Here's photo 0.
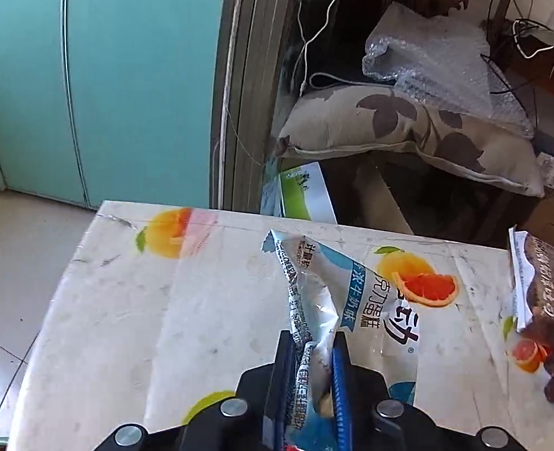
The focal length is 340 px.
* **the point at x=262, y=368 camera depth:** 9.6 cm
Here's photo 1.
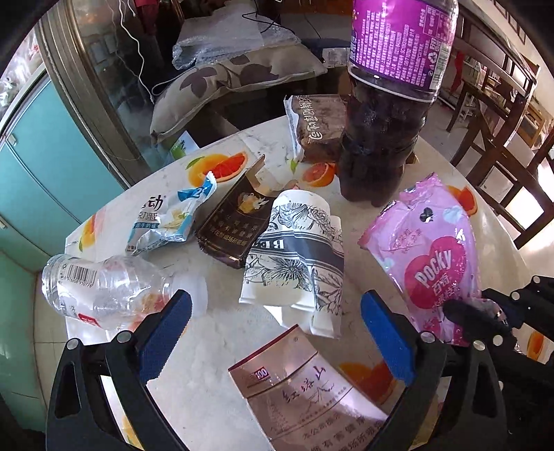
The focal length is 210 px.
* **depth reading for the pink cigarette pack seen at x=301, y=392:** 9.1 cm
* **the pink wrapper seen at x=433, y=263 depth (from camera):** 10.4 cm
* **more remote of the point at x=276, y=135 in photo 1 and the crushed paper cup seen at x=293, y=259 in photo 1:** the point at x=276, y=135 in photo 1
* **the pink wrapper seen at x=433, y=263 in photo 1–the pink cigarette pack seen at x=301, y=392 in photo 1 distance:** 10.7 cm
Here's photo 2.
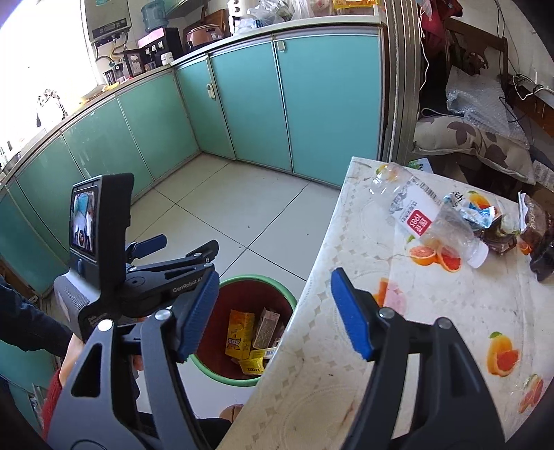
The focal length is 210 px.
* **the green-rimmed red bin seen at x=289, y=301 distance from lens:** 39.3 cm
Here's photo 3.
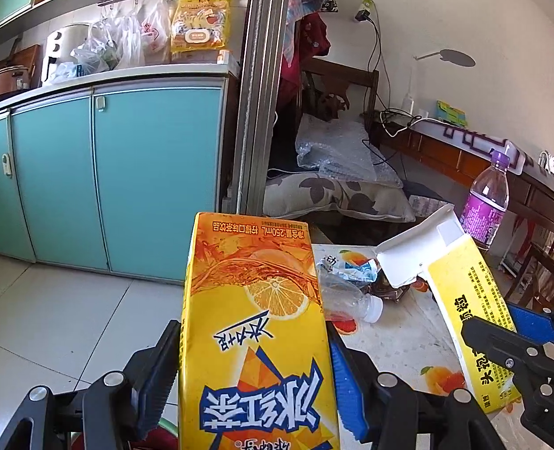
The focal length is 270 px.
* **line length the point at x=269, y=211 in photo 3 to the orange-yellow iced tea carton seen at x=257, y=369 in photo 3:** 68.7 cm
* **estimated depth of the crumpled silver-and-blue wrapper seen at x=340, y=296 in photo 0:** 12.7 cm
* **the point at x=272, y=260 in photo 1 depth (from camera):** 13.6 cm
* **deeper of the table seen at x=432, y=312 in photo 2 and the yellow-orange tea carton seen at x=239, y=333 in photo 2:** the yellow-orange tea carton
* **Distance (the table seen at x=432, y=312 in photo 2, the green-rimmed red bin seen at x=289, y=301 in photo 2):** 28.1 cm
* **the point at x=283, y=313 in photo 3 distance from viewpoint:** 10.0 cm
